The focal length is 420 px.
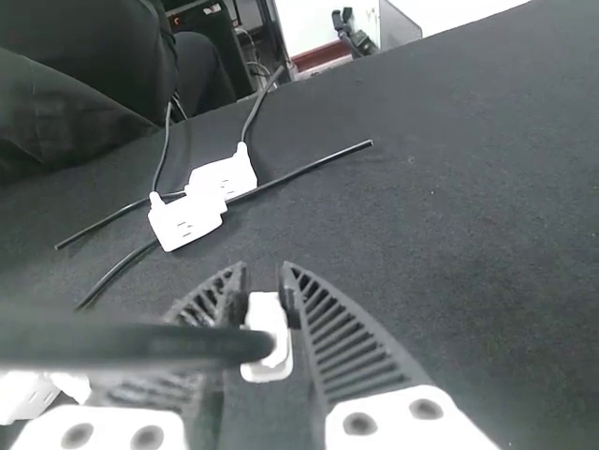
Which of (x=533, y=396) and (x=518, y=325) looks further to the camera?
(x=518, y=325)

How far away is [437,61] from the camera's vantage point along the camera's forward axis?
38.6cm

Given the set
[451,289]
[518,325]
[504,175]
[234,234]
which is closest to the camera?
[518,325]

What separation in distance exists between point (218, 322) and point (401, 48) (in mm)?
388

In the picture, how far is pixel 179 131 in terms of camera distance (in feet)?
1.41

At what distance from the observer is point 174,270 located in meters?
0.32

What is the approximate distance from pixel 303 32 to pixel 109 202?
45.56 inches

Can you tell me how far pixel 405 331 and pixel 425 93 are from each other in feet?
0.71

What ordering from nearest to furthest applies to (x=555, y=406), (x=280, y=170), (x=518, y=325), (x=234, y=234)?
(x=555, y=406) → (x=518, y=325) → (x=234, y=234) → (x=280, y=170)

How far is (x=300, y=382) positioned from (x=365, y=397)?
16.4cm

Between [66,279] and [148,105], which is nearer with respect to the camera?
[66,279]

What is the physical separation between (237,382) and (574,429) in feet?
0.55

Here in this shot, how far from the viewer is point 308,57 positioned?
1.41m

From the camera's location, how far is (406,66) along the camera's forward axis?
1.296 ft

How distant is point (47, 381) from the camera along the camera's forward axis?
0.840 feet

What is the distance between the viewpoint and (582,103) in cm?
30.6

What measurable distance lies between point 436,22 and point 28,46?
2.728 ft

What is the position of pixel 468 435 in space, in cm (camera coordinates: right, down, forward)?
(3.0, 3.7, 7.3)

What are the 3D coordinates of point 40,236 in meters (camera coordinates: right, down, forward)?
(-0.228, 0.016, 0.384)

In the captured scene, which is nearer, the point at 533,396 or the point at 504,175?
the point at 533,396

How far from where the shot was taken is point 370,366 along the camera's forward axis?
90mm

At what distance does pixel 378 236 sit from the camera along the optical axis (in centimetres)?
28.3

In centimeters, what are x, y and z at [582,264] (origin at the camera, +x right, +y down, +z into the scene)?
(15.8, 2.5, 23.3)
